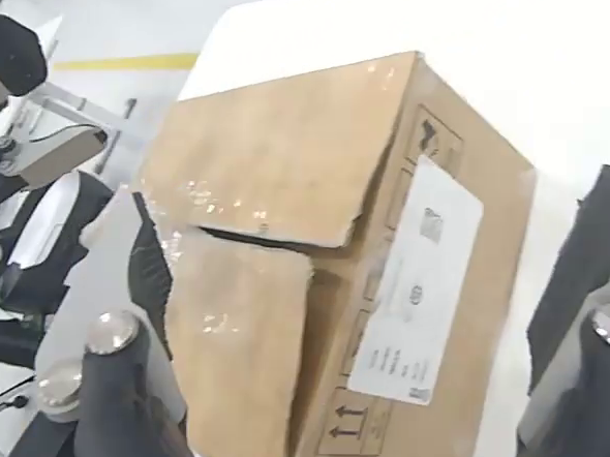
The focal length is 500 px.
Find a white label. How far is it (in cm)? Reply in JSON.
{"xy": [416, 279], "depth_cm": 27.6}
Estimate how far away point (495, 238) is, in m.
0.33
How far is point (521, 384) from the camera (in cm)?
33.2
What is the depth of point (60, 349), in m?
0.09
